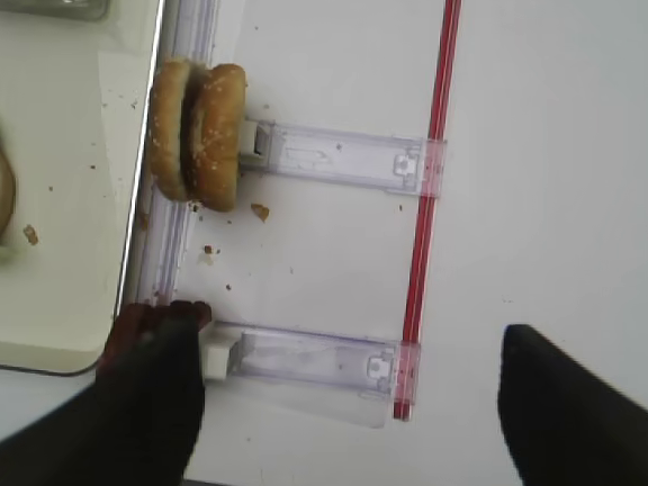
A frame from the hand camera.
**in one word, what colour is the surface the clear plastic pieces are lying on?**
white

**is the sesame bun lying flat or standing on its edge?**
the bun is standing on its edge.

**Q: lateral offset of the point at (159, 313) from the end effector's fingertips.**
left: 0.110 m

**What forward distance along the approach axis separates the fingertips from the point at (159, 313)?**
0.178 m

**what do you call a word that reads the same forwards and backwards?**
a palindrome

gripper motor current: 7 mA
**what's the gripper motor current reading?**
7 mA

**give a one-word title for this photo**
buns

